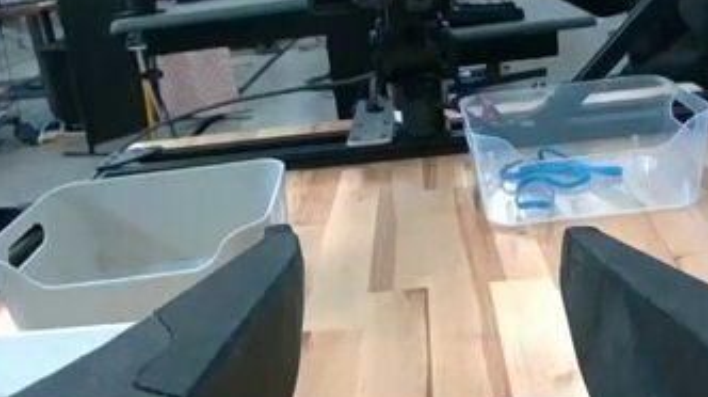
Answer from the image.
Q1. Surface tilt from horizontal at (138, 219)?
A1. 81°

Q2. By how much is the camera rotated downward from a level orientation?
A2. 24°

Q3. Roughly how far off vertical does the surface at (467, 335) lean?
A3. 90°

